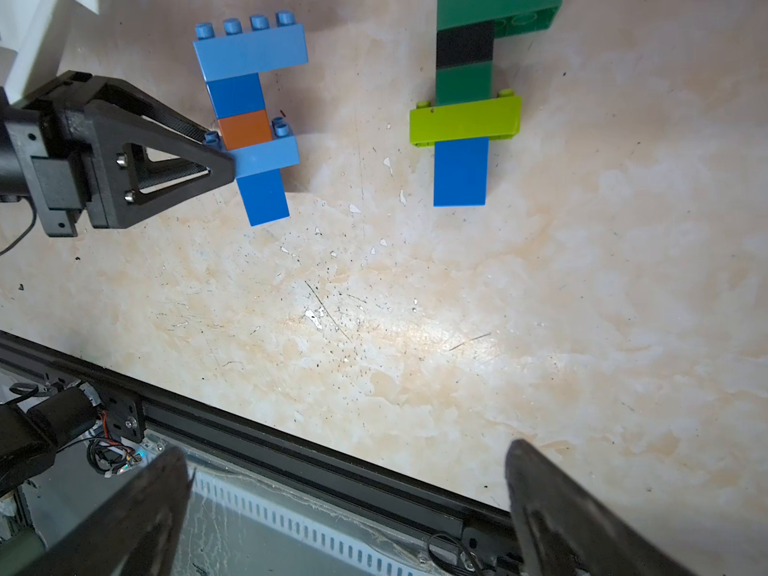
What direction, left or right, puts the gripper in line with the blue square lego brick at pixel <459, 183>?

Right, as far as I can tell.

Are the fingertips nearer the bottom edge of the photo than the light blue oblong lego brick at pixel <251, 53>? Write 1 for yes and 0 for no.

1.

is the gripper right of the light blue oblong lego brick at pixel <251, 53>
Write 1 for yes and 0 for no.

1

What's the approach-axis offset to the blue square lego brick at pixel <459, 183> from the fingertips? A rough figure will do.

6in in the pointing direction.

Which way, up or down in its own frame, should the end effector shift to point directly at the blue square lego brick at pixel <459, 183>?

The gripper should go up.

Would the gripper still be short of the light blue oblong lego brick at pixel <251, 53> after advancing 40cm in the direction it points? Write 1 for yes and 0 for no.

0

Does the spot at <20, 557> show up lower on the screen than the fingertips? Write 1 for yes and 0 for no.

1.

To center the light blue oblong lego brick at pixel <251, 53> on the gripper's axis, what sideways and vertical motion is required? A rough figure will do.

The gripper should go 2in left and 4in up.

